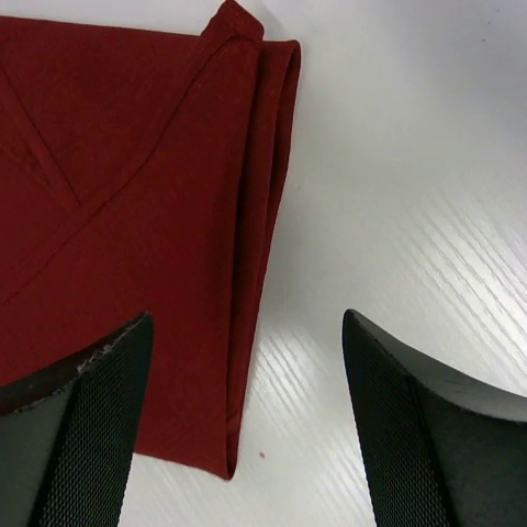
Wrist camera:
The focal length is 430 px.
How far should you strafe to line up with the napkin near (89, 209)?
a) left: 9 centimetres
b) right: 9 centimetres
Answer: a) left: 9 centimetres
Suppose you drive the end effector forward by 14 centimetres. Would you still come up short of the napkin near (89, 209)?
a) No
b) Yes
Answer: a) No
